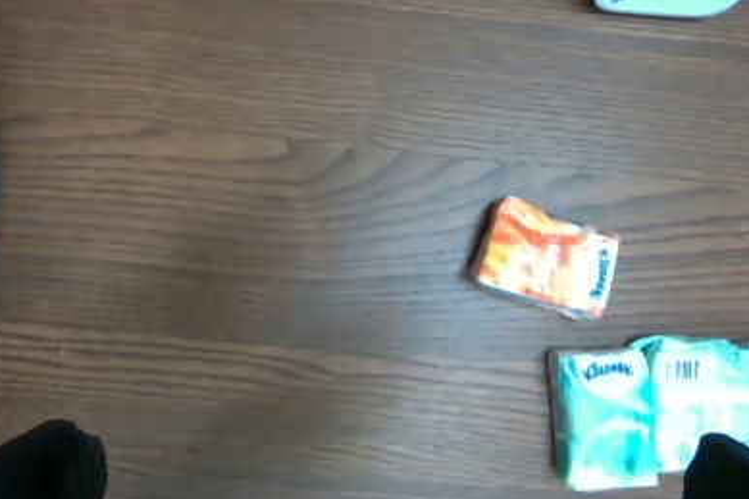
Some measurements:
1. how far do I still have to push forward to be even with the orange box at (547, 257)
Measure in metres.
~0.239 m
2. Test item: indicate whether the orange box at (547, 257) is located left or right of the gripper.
right
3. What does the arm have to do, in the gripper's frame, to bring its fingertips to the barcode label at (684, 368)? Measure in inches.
right: 6.6 in, down: 5.9 in, forward: 8.5 in
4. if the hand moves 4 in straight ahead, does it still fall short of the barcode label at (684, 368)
yep
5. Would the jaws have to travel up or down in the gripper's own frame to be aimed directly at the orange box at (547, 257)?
down
